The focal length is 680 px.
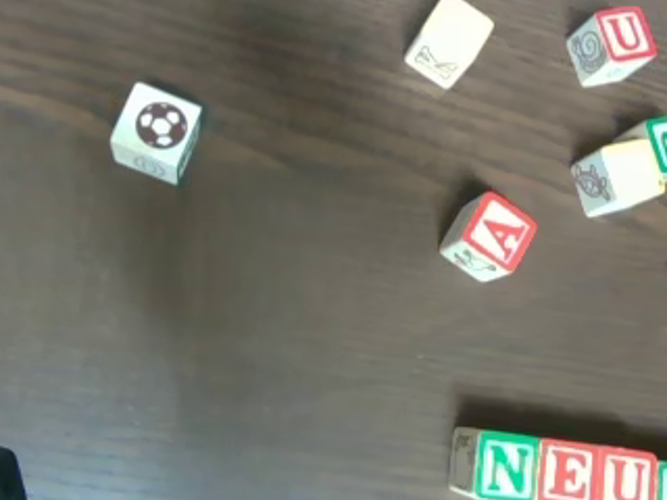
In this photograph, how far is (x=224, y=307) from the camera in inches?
12.31

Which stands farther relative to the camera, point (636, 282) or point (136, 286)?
point (636, 282)

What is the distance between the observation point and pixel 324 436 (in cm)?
31.1

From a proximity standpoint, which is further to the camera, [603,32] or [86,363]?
[603,32]

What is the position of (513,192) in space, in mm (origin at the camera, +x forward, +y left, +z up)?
(357, -96, 30)

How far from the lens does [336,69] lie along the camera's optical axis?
0.349 m

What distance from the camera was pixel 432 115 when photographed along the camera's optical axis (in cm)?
35.6

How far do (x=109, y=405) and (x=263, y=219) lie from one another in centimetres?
10.8

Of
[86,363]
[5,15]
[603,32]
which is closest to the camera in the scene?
[86,363]

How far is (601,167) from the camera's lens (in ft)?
1.119

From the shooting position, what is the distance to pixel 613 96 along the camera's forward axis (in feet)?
1.259

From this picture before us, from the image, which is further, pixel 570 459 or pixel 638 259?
pixel 638 259

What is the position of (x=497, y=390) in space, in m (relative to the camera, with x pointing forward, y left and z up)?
(0.333, -0.081, -0.069)

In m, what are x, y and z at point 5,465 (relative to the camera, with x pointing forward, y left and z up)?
(0.094, 0.045, -0.030)

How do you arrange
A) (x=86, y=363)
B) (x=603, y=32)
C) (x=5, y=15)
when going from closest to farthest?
(x=86, y=363) → (x=5, y=15) → (x=603, y=32)

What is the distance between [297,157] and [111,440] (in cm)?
15.5

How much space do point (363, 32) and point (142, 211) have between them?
0.488 feet

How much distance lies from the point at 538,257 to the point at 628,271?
54 millimetres

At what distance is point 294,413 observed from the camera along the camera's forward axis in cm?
31.0

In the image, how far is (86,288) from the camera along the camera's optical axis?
0.301 m

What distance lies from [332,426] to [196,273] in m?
0.094

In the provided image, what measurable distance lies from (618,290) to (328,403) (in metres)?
0.168

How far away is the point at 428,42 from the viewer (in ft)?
1.104
